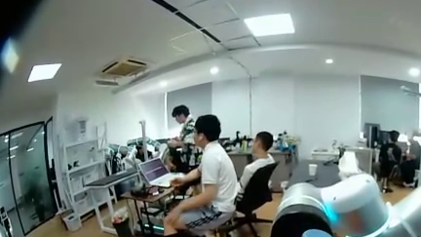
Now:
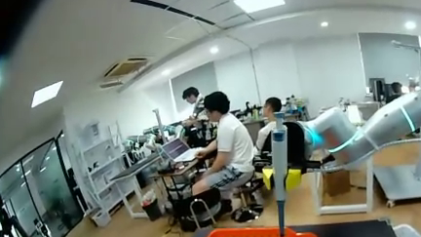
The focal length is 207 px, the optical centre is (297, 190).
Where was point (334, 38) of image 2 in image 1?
[336, 77]
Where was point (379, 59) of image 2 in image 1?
[376, 103]
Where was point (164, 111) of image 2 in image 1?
[153, 124]
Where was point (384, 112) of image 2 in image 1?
out of view
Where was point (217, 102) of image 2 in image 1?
[209, 126]
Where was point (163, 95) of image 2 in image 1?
[156, 106]
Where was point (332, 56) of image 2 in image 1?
[331, 95]
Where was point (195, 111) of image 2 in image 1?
[183, 132]
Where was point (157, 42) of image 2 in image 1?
[159, 48]
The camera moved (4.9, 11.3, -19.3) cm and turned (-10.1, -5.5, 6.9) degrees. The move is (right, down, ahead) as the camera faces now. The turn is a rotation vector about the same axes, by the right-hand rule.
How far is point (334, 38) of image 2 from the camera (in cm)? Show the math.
In image 1: (336, 77)
Lens distortion: too large to triangulate
Estimated depth ≈ 390.4 cm
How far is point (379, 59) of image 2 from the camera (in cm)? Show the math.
In image 1: (376, 103)
Lens distortion: too large to triangulate
Estimated depth ≈ 405.5 cm
